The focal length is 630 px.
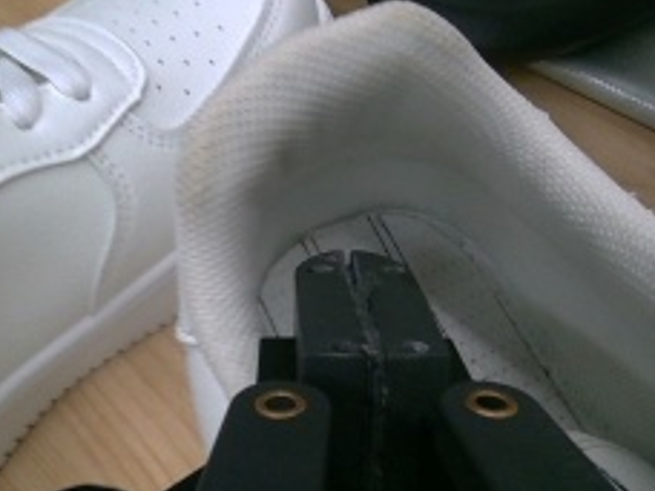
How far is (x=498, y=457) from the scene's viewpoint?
0.06 m

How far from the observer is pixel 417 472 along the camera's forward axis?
78 mm

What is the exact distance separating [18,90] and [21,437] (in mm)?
101

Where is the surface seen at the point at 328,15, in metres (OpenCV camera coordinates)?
(0.000, -0.075, 0.208)

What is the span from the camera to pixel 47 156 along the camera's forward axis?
0.465 ft

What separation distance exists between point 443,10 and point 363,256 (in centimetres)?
12.1

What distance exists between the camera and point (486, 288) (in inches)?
5.73

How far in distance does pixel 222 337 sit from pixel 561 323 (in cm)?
7.3

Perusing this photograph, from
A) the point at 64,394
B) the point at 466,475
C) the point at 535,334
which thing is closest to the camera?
the point at 466,475

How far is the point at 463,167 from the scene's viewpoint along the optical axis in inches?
4.51

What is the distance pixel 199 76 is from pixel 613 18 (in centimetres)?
13.2

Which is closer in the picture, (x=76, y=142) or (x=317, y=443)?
(x=317, y=443)

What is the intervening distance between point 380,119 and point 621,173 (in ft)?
0.43

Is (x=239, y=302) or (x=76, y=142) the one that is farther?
(x=76, y=142)

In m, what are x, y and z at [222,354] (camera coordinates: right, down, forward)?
(-0.018, 0.018, 0.103)

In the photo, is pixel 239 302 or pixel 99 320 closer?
pixel 239 302

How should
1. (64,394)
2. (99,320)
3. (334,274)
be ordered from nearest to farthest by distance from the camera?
1. (334,274)
2. (99,320)
3. (64,394)

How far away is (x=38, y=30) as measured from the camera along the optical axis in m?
0.17

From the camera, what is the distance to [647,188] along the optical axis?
0.649ft

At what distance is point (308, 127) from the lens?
0.10 metres

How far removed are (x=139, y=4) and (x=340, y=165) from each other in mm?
103

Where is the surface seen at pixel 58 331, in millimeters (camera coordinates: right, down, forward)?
(-70, 22, 158)

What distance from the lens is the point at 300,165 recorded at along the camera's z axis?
4.23 inches
